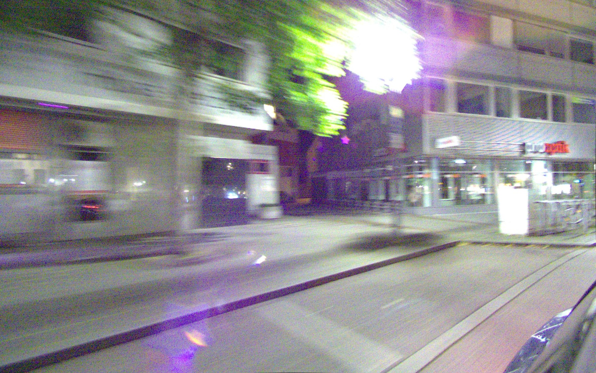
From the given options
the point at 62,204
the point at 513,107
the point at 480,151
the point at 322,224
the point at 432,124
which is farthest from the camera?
the point at 513,107

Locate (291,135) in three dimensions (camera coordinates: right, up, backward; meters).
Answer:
(-0.36, 5.94, -39.90)

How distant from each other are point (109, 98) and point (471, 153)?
50.1 ft

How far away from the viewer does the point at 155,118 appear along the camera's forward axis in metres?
8.81

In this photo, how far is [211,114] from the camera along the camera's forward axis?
950cm

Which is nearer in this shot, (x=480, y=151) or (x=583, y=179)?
(x=480, y=151)

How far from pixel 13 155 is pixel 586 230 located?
52.3 ft

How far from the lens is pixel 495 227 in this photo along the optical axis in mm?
9979

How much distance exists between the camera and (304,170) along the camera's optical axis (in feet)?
177

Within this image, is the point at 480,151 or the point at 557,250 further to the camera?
the point at 480,151

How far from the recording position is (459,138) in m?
13.5

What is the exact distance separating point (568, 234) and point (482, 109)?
32.4ft

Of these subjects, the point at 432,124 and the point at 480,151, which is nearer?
the point at 432,124

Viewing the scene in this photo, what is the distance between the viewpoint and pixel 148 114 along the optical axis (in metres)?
8.39

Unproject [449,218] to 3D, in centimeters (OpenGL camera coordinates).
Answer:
(662, -147, -1315)

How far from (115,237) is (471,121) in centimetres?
1577

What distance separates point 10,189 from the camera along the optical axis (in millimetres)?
7266

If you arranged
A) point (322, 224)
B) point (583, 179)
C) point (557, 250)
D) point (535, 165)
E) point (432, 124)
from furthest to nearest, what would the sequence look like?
point (583, 179), point (535, 165), point (432, 124), point (322, 224), point (557, 250)

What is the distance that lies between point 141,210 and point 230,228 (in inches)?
105

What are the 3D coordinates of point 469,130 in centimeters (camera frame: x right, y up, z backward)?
(857, 248, -1505)

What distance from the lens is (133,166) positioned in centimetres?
893

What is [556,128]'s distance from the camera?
17094 millimetres

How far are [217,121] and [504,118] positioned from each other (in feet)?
48.3
